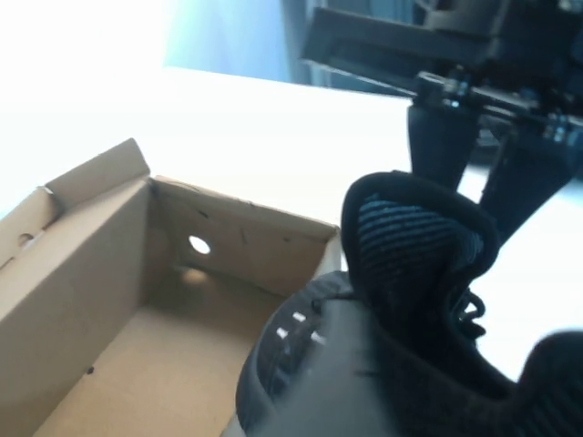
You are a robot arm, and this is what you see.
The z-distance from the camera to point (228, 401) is 20.1 in.
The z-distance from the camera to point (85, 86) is 32.6 in.
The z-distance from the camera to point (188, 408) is 20.1 in.
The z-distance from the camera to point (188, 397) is 20.4 in.
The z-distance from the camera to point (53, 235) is 22.0 in.
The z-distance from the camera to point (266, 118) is 33.5 in.
